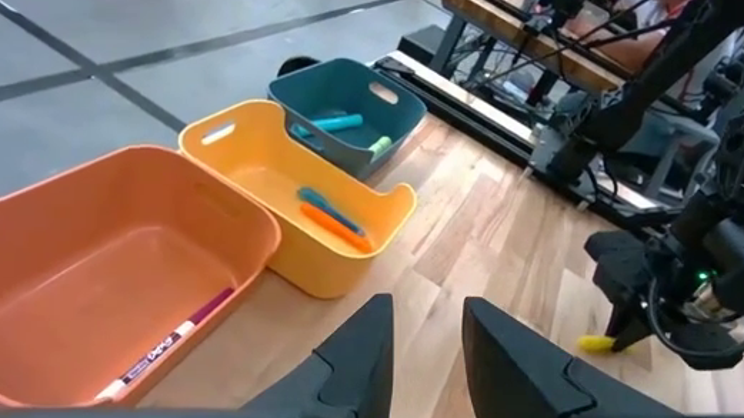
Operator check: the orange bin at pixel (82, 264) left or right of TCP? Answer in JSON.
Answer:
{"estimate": "left"}
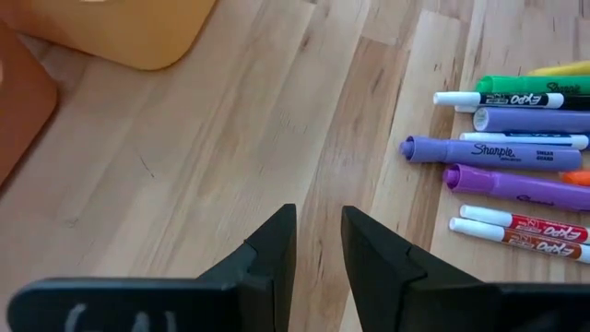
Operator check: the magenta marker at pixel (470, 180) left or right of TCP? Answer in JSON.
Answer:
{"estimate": "right"}
